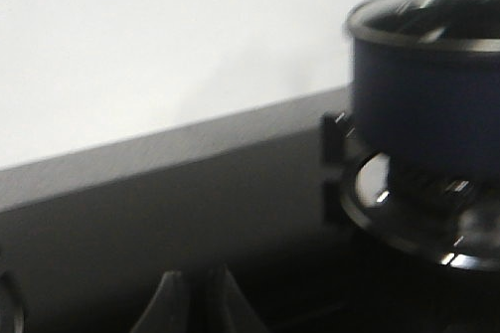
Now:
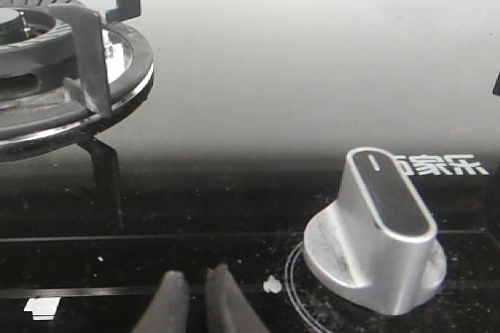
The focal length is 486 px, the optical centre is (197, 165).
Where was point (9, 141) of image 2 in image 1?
out of view
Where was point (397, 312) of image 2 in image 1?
out of view
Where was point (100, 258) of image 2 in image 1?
out of view
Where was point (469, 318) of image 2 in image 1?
out of view
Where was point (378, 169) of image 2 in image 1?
out of view
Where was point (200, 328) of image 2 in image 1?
on the gripper
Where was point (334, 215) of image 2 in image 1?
out of view
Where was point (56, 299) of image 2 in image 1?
out of view
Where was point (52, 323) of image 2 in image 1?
out of view
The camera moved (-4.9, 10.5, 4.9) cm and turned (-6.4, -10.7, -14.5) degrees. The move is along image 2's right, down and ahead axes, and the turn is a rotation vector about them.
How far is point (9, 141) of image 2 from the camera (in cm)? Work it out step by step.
Match in image 1: out of view, so can't triangulate
Estimated depth ≈ 24.0 cm
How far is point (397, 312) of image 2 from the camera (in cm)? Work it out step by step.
Match in image 1: out of view, so can't triangulate
Estimated depth ≈ 14.1 cm
